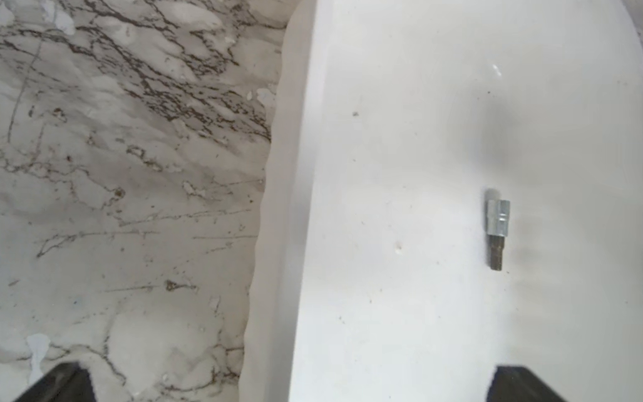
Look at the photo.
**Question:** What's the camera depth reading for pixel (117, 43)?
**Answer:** 6.0 inches

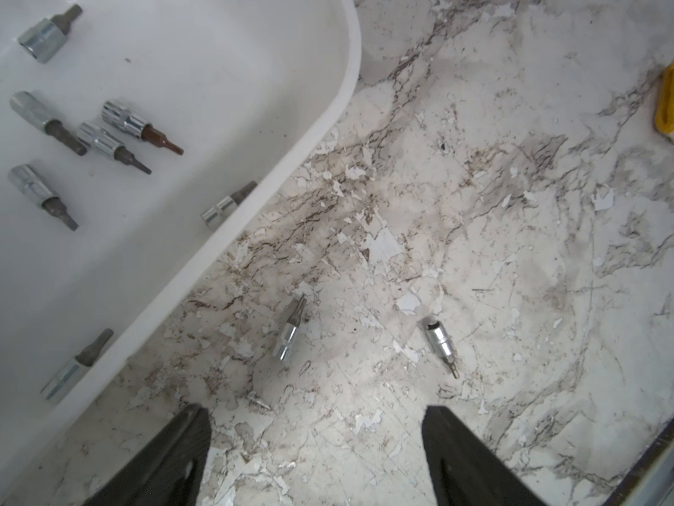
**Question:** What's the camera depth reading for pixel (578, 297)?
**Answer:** 8.6 inches

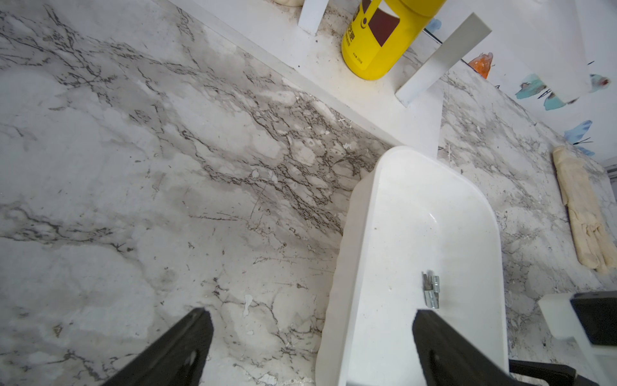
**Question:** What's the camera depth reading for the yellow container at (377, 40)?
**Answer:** 9.3 inches

